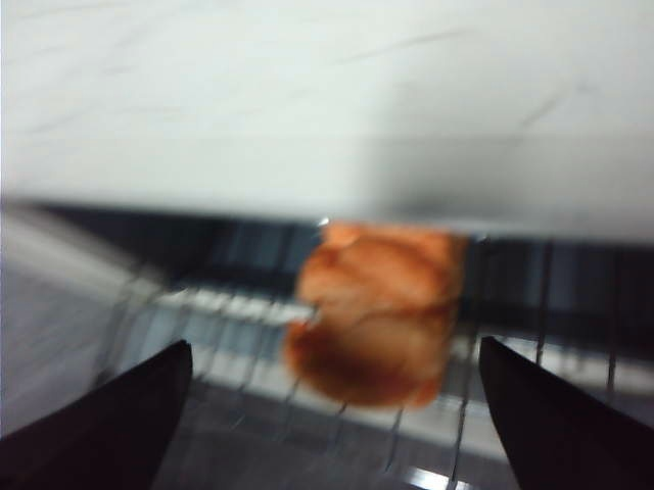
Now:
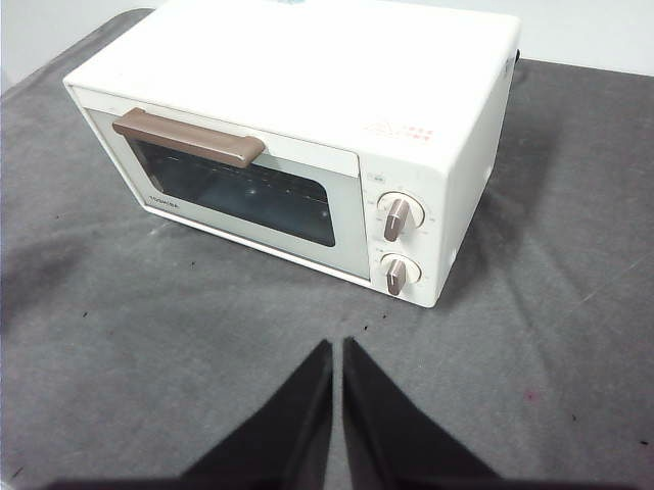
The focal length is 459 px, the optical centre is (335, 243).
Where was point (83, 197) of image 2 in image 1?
[62, 297]
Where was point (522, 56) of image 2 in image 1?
out of view
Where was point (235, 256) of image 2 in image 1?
hidden
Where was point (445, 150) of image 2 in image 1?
out of view
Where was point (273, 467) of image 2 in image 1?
on the gripper
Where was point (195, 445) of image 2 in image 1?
out of view
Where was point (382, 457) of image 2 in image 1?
on the gripper
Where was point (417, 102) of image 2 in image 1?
out of view
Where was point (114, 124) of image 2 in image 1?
out of view
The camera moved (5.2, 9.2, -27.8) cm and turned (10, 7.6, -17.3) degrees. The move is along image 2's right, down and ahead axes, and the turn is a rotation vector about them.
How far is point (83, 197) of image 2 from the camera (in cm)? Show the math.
Same point in image 1: (62, 297)
Lens distortion: small
With the camera's turn undone = (62, 297) rotated by (-10, -7.6, 17.3) degrees = (-52, 284)
Parallax in x = -52 - 83 = -135 px
Pixels from centre = -52 - 335 = -387 px
Depth = (focal length × move right - pixels from centre × move ahead) / parallax = (459 × 5.2 - (-387) × (-27.8)) / (-135) = (2386.8 - 10758.6) / (-135) = -8371.8 / (-135) = 62.0 cm
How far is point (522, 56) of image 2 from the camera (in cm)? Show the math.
Same point in image 1: out of view, so can't triangulate
Depth by eye ≈ 71.3 cm
